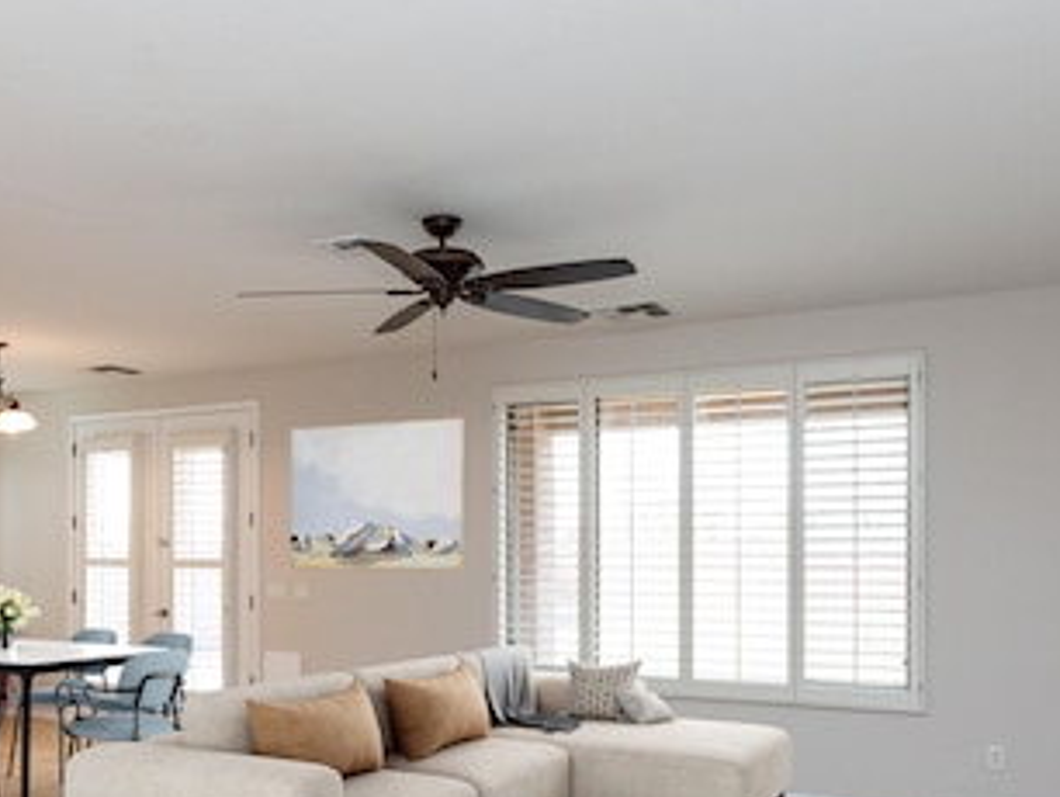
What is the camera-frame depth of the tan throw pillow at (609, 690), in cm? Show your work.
Edge pixels: (568, 679), (638, 679)
Real size parallel to the image plane ≈ 34.8 cm
Size in pixels = 638 - 568 = 70 px
Focal length ≈ 1110 px
Depth = focal length · real size / size in pixels = 1110 · 34.8 / 70 = 551.8 cm
